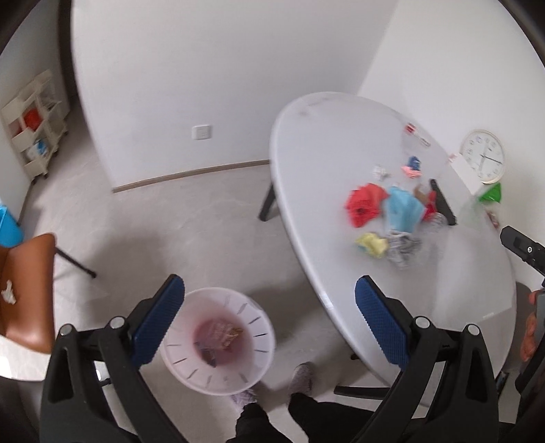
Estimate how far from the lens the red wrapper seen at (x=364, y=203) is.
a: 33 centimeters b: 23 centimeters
a
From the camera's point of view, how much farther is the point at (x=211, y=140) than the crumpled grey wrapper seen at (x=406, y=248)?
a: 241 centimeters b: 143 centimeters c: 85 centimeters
c
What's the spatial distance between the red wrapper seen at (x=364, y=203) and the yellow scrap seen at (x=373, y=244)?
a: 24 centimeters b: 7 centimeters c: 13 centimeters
b
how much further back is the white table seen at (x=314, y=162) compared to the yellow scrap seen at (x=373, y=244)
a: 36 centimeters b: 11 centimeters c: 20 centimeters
b
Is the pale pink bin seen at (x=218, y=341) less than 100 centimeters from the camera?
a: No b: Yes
b
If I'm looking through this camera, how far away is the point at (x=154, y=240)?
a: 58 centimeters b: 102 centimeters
b
